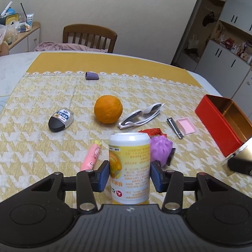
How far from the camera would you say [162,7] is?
0.925 meters

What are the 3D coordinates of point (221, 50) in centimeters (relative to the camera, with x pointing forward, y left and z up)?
(180.0, -160.0, 128.6)

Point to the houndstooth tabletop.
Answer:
[34, 139]

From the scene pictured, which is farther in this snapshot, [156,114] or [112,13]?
[112,13]

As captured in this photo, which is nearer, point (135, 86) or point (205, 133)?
point (205, 133)

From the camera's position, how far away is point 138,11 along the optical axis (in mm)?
930

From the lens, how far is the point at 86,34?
96.0cm

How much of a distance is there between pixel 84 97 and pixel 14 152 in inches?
7.83

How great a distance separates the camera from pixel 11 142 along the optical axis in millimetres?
201

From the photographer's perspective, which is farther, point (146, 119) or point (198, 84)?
point (198, 84)

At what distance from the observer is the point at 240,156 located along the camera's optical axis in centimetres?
13.2

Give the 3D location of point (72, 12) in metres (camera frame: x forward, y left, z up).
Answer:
(0.816, 0.417, 0.877)

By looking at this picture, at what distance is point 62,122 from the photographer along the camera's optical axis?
24.5 cm

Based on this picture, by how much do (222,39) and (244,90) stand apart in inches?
47.40

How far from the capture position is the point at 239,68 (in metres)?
1.558

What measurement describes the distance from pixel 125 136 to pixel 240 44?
2.911 m

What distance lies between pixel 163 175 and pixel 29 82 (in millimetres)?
397

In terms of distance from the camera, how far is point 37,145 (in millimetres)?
214
